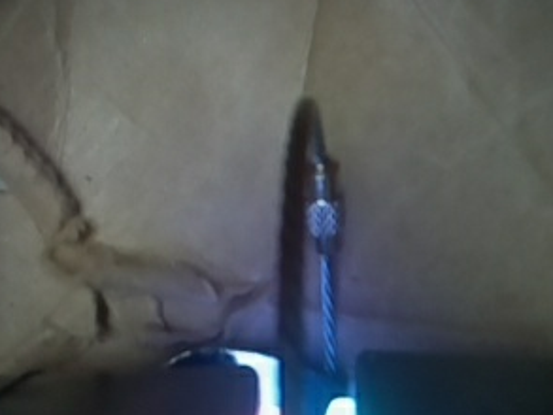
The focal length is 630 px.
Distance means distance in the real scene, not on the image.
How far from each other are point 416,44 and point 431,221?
0.023 m

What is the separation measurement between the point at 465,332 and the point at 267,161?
0.034m

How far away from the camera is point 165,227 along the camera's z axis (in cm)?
7.4

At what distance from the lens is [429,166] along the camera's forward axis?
7.9cm

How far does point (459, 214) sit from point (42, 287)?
0.170ft

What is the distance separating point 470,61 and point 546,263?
0.029 meters

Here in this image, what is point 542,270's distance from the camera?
82 millimetres

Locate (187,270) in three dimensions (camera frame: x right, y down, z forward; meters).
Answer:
(-0.011, 0.008, 0.074)

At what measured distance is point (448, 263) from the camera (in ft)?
0.262

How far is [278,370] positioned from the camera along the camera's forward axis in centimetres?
7.5

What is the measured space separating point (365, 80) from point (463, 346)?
0.036 m

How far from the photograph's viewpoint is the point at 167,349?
7.3 cm

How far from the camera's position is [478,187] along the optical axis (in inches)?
3.17

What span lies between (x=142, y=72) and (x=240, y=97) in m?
0.012

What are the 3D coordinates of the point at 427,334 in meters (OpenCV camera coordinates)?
(0.019, 0.016, 0.079)

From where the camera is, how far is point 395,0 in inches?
3.03

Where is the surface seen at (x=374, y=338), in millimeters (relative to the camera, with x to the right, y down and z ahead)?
(12, 16, 78)

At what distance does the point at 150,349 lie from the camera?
73 mm
